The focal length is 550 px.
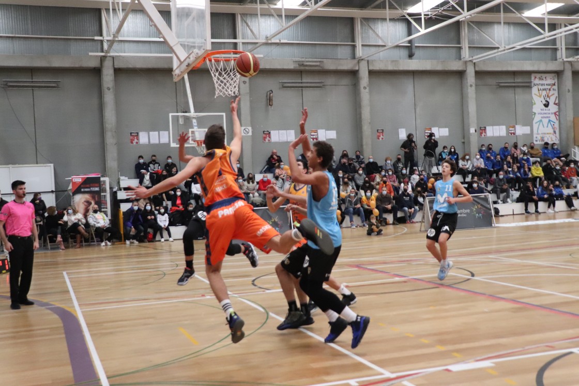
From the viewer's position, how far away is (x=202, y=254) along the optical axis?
541 inches

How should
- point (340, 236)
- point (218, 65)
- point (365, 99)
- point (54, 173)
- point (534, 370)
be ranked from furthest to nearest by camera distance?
point (365, 99) > point (54, 173) > point (218, 65) > point (340, 236) > point (534, 370)

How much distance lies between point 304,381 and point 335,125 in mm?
21547

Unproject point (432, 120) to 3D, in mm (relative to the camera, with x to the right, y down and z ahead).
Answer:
(6844, -3453, 26156)

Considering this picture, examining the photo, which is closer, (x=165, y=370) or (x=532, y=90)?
(x=165, y=370)

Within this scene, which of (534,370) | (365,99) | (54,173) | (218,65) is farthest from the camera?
(365,99)

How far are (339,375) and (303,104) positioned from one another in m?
21.1

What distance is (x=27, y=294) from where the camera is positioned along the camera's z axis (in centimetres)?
765

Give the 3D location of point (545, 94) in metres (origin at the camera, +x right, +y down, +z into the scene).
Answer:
(12.85, -4.94, 27.56)

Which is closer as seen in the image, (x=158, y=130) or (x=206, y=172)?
(x=206, y=172)

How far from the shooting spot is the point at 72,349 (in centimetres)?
508

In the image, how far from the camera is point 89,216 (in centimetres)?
1742

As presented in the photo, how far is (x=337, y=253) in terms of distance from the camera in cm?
486

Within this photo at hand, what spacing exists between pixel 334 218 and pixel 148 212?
13.6 meters

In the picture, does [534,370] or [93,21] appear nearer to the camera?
[534,370]

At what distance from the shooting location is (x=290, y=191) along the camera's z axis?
257 inches

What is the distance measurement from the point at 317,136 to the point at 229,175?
19.8 metres

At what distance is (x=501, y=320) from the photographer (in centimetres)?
549

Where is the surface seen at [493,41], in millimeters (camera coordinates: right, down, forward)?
(9189, -6831, 24641)

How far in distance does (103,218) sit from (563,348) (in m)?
15.5

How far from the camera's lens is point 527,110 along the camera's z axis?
27.4 meters

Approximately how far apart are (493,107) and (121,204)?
720 inches

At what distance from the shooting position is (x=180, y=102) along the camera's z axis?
22.8 meters
